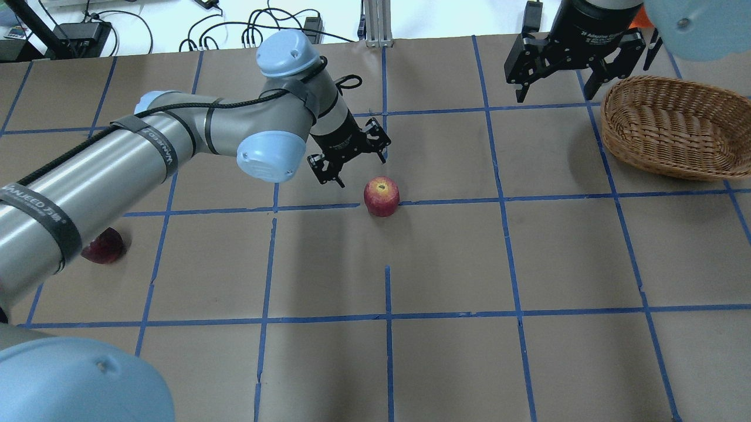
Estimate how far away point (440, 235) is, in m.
0.847
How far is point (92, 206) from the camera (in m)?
0.373
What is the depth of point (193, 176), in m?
0.944
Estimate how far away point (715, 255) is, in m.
0.800
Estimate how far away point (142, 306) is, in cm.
82.4
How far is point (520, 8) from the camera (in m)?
1.204
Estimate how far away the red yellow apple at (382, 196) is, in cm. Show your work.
Edges: (364, 196), (399, 196)
Physical span ≈ 7.3 cm
Apparent span = 399 − 364 = 35 px
Focal length ≈ 410 px
Depth = focal length × physical span / apparent span = 410 × 7.3 / 35 = 85.5 cm
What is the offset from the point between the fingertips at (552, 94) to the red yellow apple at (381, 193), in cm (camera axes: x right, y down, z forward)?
-23.3, 12.6, 26.4
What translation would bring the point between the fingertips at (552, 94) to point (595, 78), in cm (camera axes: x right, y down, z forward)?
4.2, -1.2, -3.3
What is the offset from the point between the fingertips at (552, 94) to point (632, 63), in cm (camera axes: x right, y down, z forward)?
6.4, -1.6, -7.5
